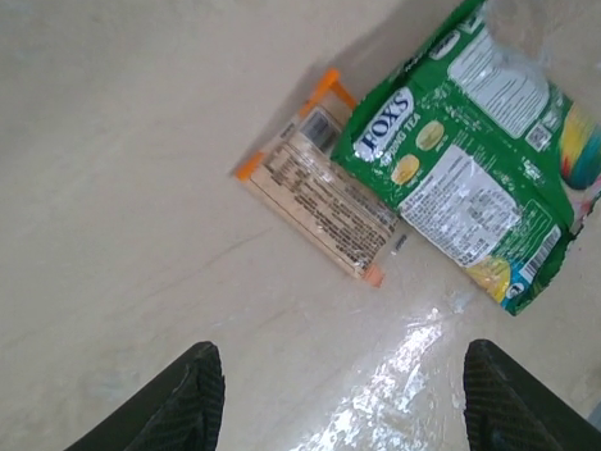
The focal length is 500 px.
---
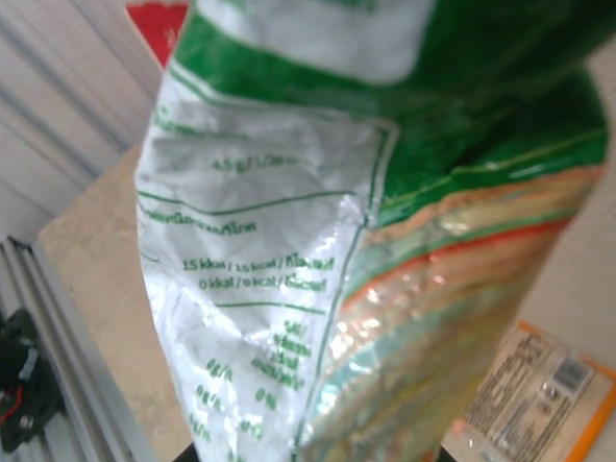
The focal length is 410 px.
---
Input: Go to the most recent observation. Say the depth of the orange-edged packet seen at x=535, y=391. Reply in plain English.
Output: About 289 millimetres from the camera.
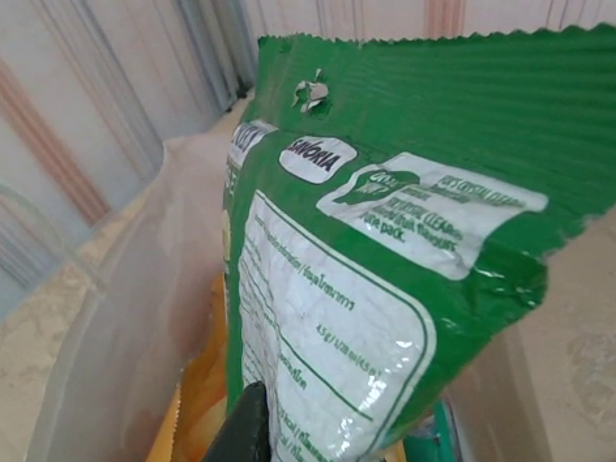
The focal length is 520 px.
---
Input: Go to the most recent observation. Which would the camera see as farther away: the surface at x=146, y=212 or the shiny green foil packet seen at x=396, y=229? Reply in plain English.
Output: The surface at x=146, y=212, by depth.
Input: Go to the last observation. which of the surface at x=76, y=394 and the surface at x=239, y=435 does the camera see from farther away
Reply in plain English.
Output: the surface at x=76, y=394
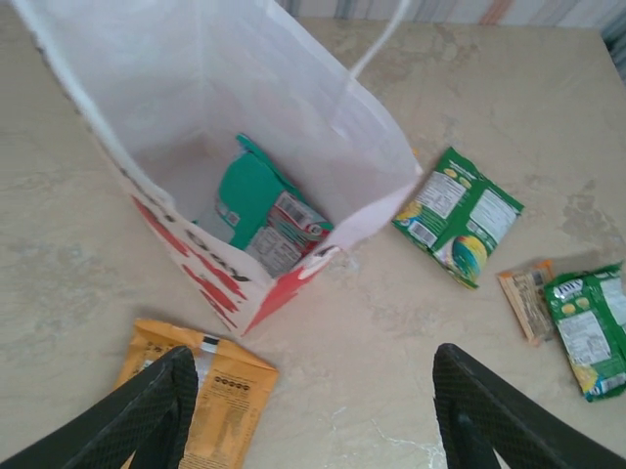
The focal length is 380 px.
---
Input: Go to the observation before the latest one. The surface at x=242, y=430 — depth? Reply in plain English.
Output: It's about 73 millimetres away.
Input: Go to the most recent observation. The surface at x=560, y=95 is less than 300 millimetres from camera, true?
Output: no
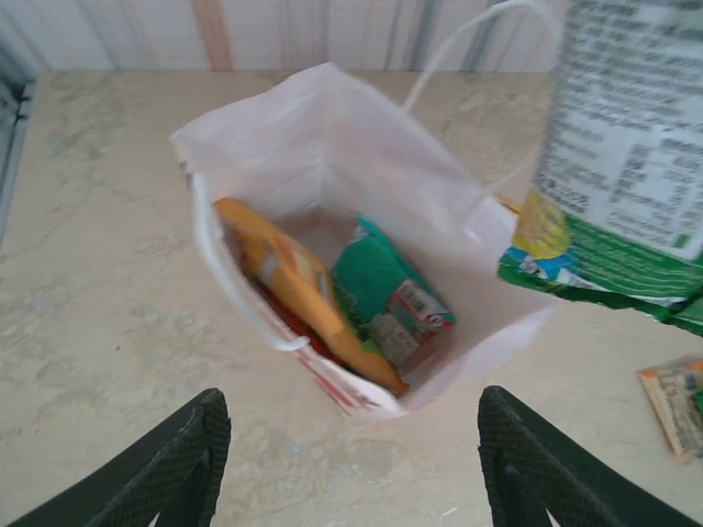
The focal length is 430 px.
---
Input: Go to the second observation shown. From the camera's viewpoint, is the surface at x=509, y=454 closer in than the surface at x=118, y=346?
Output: yes
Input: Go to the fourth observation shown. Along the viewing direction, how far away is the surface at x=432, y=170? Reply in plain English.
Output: 543 millimetres from the camera.
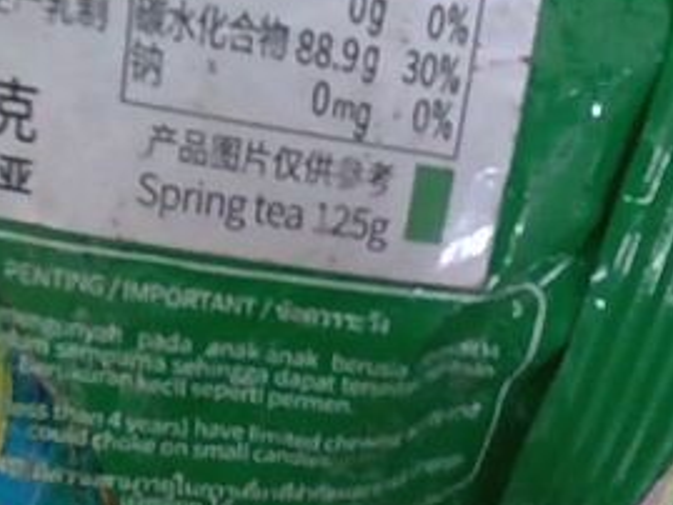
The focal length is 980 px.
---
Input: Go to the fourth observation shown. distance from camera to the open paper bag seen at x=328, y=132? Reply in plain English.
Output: About 291 millimetres from the camera.
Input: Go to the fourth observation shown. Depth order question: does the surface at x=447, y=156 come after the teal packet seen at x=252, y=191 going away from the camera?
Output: yes
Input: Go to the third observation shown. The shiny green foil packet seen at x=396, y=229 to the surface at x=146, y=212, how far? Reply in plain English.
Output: Straight line: 177 millimetres.
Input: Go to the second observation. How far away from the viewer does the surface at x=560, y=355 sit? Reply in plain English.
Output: 292 millimetres.
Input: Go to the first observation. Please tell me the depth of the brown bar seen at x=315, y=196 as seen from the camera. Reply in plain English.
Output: Roughly 266 millimetres.
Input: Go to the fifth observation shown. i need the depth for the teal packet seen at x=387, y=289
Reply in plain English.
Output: About 403 millimetres from the camera.
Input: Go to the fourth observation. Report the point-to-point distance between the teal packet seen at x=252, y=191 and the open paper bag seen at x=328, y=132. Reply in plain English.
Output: Approximately 117 millimetres.
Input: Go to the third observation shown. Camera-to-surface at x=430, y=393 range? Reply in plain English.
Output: Its depth is about 59 millimetres.
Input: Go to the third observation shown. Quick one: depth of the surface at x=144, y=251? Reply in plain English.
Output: It's roughly 234 millimetres from the lens.
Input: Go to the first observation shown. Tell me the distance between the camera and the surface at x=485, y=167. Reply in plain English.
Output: Roughly 266 millimetres from the viewpoint.
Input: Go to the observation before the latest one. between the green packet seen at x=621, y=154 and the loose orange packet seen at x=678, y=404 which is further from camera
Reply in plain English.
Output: the loose orange packet
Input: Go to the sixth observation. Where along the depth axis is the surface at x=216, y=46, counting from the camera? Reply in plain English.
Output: I'd say 67 millimetres.
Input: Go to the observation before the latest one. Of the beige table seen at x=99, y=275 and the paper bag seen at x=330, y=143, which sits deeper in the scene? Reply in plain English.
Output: The beige table, I'd say.
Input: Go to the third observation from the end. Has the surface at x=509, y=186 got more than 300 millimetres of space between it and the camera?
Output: yes
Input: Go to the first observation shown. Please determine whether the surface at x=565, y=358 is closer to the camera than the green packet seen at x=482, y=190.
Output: no
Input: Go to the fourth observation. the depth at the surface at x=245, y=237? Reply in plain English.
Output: 395 millimetres, roughly.
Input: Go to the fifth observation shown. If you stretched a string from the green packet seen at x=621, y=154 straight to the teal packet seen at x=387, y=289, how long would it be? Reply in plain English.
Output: About 302 millimetres, straight-line.
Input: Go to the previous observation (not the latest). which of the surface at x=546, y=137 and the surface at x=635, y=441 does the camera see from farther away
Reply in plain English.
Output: The farther one is the surface at x=635, y=441.
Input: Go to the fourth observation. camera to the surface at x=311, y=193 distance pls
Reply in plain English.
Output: Depth: 362 millimetres.
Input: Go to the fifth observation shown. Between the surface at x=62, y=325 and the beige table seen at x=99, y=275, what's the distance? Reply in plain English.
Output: Approximately 66 millimetres.
